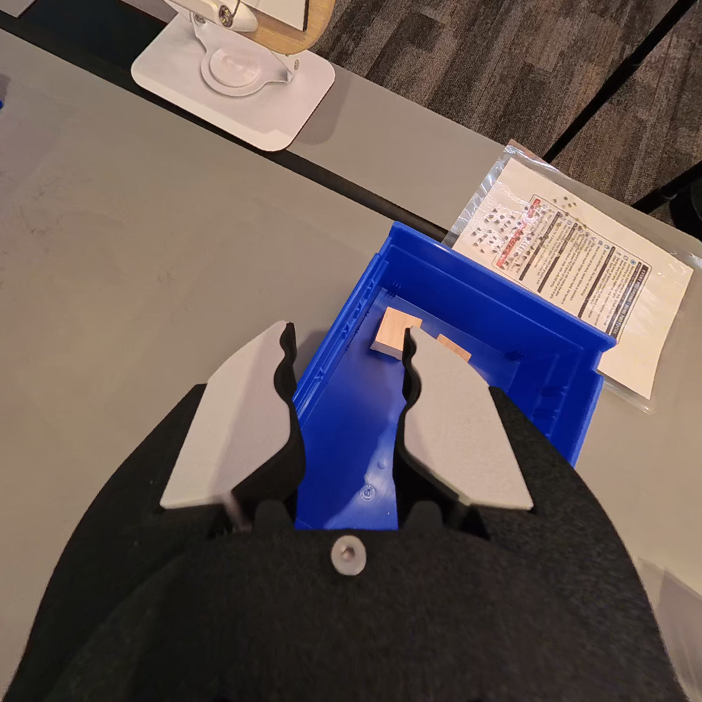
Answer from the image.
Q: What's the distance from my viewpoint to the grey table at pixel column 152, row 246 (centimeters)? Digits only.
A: 33.6
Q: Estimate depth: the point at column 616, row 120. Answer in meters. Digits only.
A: 1.366
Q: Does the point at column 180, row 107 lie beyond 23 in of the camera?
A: no
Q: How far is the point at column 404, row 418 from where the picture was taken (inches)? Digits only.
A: 3.1
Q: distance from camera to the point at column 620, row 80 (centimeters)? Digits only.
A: 64.7
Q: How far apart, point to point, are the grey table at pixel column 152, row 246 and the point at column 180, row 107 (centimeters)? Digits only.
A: 18.9
